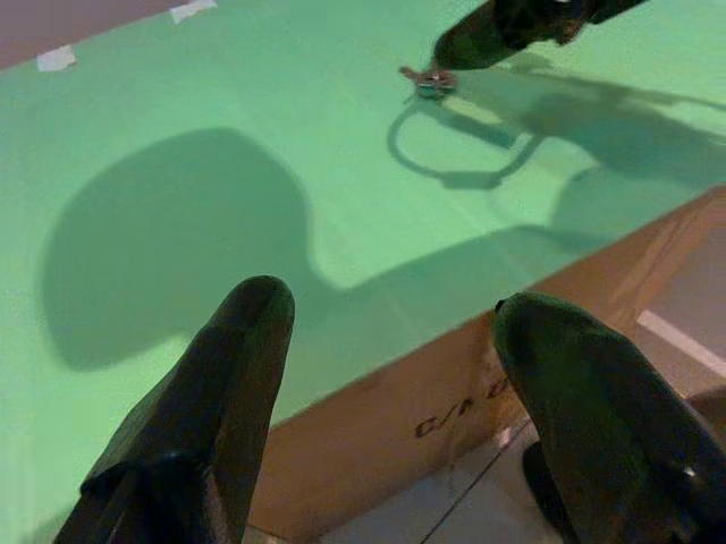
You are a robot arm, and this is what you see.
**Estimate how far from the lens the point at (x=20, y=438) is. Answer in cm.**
Approximately 20.2 centimeters

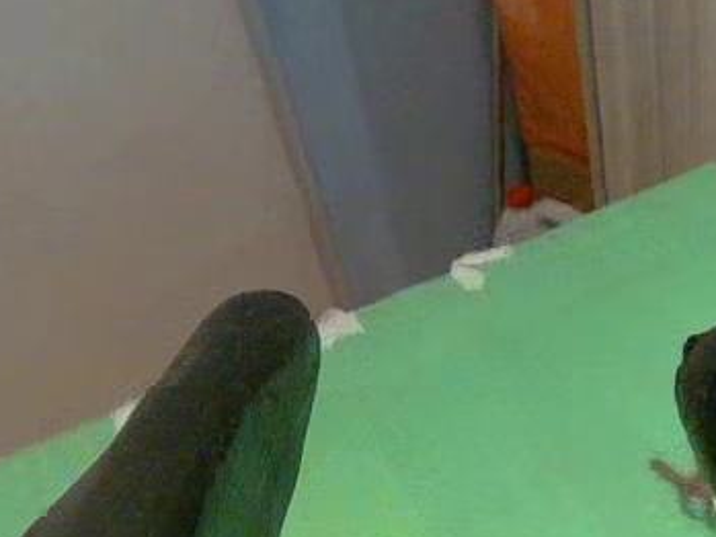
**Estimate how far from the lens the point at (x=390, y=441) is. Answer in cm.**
Approximately 45.9 centimeters

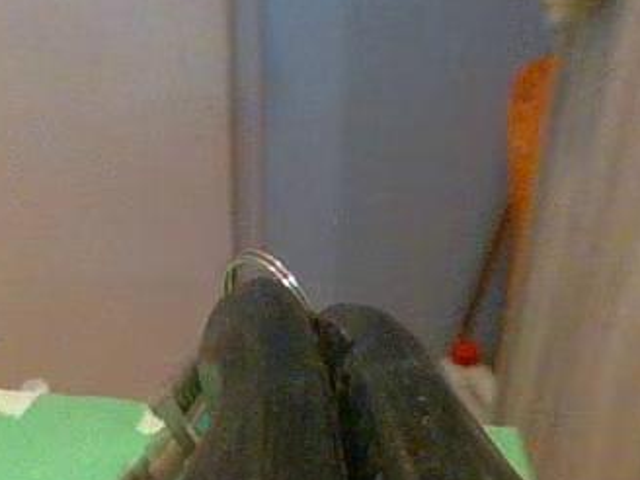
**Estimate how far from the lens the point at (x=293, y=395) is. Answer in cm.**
Approximately 7.1 centimeters

